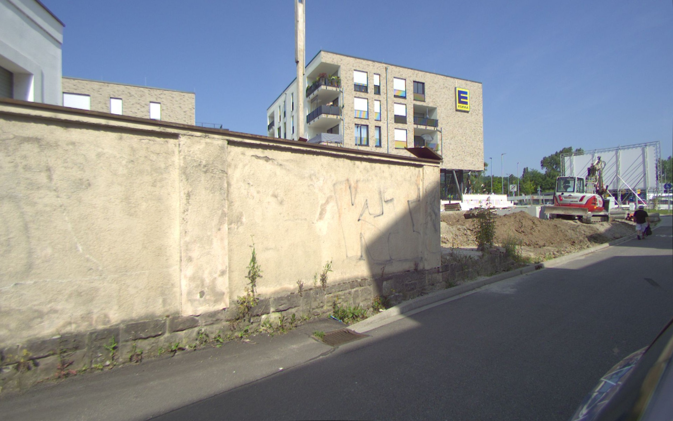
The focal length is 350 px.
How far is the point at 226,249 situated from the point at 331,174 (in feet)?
6.42

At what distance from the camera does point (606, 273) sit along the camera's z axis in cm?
846

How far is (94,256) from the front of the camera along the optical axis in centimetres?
343

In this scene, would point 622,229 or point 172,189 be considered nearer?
point 172,189

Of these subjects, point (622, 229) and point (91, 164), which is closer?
point (91, 164)

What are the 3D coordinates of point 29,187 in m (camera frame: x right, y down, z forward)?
(-2.73, -0.17, 3.13)

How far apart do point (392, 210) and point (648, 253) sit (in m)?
11.3

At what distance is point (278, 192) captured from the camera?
4.79m

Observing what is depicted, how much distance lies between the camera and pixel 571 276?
27.0 ft

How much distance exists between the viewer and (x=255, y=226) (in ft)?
15.0

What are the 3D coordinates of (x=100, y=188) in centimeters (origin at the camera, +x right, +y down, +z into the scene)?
(-232, -18, 348)

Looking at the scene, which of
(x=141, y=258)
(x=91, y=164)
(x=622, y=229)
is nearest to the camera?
(x=91, y=164)

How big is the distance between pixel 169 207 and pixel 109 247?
2.27ft

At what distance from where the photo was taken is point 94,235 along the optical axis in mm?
3437

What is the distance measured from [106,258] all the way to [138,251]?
289 millimetres

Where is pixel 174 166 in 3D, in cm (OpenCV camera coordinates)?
(-179, -43, 395)

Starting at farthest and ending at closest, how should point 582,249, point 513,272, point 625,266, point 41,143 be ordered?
1. point 582,249
2. point 625,266
3. point 513,272
4. point 41,143

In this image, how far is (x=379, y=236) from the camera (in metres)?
6.04

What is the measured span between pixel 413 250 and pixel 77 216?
521 cm

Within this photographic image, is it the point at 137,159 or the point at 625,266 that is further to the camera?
the point at 625,266

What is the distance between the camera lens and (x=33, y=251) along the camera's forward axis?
314cm

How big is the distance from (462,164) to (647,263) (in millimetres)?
39175

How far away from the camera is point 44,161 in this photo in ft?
10.5
